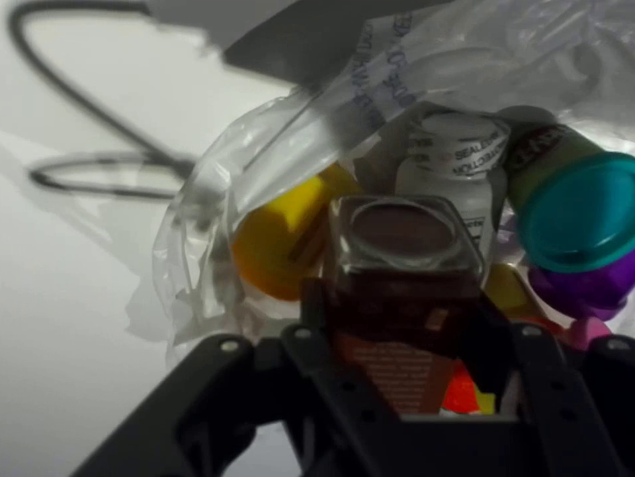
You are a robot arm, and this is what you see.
The estimated depth of point (349, 99) from the camera is 171 millimetres.
From the viewpoint of this photo, the yellow container at (284, 239) is 207 millimetres away.
The photo places point (333, 53) at a depth of 204 millimetres.
When point (282, 187) and point (129, 264) are compared by camera distance, the farther is point (129, 264).
The distance separating the white bottle at (449, 173) and the yellow container at (284, 239) is roughly 72 millimetres.
Seen from the camera, of the white bottle at (449, 173) and point (428, 424) the further one is the white bottle at (449, 173).
The camera depth at point (584, 22) is 165 millimetres.
A string stretched from point (428, 424) to point (129, 264) would measure 227 millimetres.
